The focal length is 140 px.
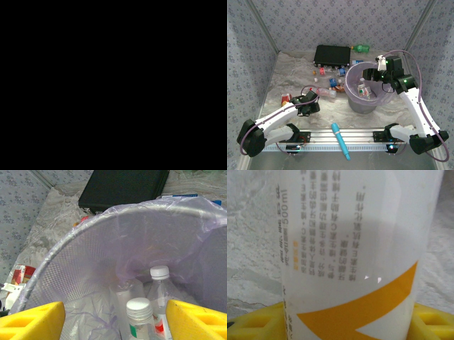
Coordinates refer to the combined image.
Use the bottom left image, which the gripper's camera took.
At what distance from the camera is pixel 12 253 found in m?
0.72

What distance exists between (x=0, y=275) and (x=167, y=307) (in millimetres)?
854

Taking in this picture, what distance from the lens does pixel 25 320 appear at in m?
0.07

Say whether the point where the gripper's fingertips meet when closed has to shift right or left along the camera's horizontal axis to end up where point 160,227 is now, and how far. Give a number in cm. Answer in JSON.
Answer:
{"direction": "right", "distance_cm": 4.4}

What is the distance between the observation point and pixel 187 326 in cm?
6.8

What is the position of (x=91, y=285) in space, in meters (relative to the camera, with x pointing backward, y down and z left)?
(-0.233, 0.051, 0.038)

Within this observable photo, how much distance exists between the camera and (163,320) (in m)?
0.24

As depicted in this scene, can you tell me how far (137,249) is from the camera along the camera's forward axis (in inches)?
6.91

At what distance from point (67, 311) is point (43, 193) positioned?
0.83m

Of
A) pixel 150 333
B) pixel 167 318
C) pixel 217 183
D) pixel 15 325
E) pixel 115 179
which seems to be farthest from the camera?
pixel 115 179

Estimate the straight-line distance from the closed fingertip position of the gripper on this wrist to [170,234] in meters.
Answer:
0.09

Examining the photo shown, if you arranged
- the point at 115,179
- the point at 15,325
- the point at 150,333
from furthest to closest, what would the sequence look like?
the point at 115,179, the point at 150,333, the point at 15,325

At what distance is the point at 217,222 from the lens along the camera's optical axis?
3.83 inches

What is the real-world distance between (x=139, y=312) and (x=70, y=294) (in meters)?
0.11

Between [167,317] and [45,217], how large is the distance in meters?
0.78

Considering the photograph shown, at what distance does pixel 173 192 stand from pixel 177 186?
0.082 feet

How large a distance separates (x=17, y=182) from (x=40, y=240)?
0.32 m

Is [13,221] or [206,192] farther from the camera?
[13,221]

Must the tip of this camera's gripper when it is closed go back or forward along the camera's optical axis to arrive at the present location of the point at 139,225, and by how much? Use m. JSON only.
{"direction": "forward", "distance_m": 0.049}

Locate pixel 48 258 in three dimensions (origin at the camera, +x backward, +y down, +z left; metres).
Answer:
(-0.169, 0.004, 0.080)

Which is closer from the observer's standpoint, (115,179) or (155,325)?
(155,325)

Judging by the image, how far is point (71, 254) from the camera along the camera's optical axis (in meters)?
0.18

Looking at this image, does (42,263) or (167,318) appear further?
(42,263)

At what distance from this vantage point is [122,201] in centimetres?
44.1

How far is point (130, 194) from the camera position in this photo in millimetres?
438

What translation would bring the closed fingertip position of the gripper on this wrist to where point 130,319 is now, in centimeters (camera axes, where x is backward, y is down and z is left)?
(-11.7, 6.4, -2.4)

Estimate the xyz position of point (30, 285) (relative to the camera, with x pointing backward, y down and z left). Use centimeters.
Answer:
(-16.5, 3.6, 10.0)
